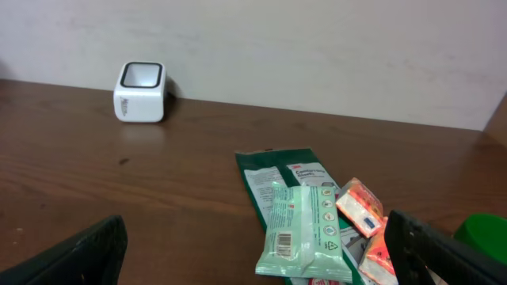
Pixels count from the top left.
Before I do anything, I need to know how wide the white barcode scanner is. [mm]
89 millimetres
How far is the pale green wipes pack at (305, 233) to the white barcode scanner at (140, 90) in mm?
383 millimetres
